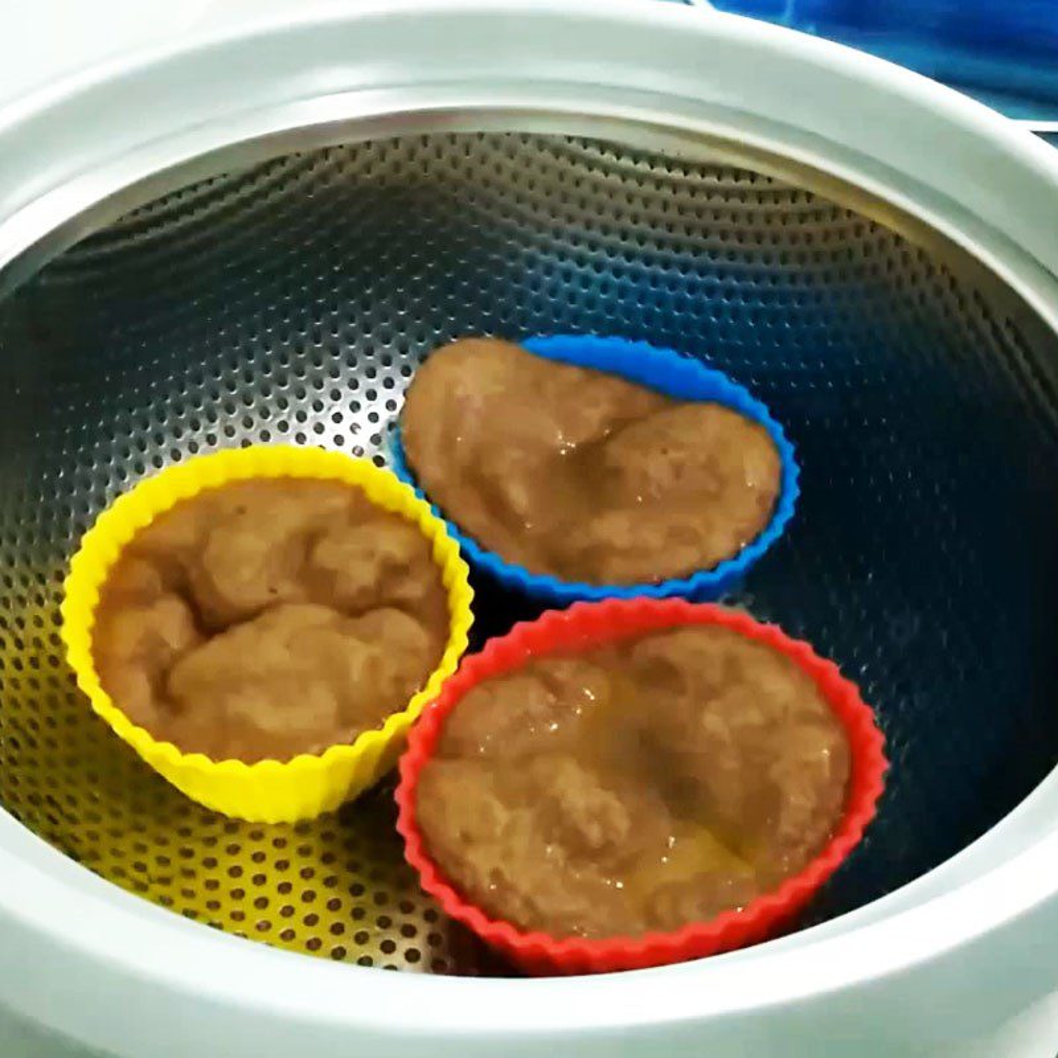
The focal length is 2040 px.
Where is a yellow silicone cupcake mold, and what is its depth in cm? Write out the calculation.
Pixel: (300, 771)
Opposite edges: (181, 466), (332, 807)
Apparent span = √((332 − 181)² + (807 − 466)²) = 373 px
Physical span ≈ 5.7 cm
Distance from the camera = focal length × physical span / apparent span = 2040 × 5.7 / 373 = 31.2 cm
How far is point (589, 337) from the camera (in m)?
0.36
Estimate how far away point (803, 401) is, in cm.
35.3
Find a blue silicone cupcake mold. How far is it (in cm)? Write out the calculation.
Pixel: (676, 386)
Opposite edges: (466, 557), (767, 410)
Apparent span = √((767 − 466)² + (557 − 410)²) = 335 px
Physical span ≈ 5.8 cm
Distance from the camera = focal length × physical span / apparent span = 2040 × 5.8 / 335 = 35.3 cm
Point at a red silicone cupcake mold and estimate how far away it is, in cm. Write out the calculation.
Pixel: (691, 935)
Opposite edges: (401, 804), (885, 769)
Apparent span = √((885 − 401)² + (804 − 769)²) = 485 px
Physical span ≈ 7.0 cm
Distance from the camera = focal length × physical span / apparent span = 2040 × 7.0 / 485 = 29.4 cm
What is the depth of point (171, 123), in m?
0.33
